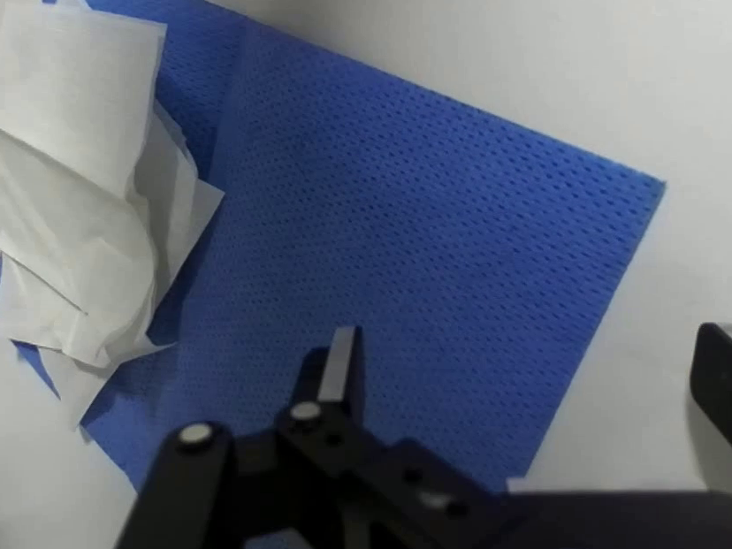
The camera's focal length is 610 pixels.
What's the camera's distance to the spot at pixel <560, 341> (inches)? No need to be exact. Approx. 7 in
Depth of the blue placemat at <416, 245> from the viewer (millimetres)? Approx. 216 mm
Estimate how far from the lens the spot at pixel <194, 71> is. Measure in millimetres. Approx. 284 mm
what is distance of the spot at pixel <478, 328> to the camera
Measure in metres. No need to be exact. Approx. 0.20 m
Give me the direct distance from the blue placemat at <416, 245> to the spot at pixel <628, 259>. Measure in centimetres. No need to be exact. Approx. 7 cm
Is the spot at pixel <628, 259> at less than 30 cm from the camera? Yes
